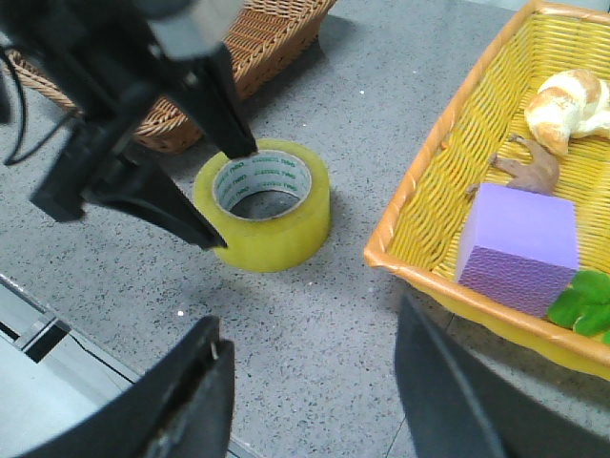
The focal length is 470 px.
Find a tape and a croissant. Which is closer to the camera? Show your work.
Tape: pixel (274, 243), depth ≈ 35.4 cm
Croissant: pixel (570, 107), depth ≈ 41.4 cm
Compare the depths: 35.4 < 41.4
Closer: tape
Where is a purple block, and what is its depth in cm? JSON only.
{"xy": [518, 258], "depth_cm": 28.6}
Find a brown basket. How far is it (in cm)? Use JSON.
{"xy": [287, 31], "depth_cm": 50.1}
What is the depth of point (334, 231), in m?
0.405
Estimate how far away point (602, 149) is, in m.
0.436
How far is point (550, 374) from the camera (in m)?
0.312
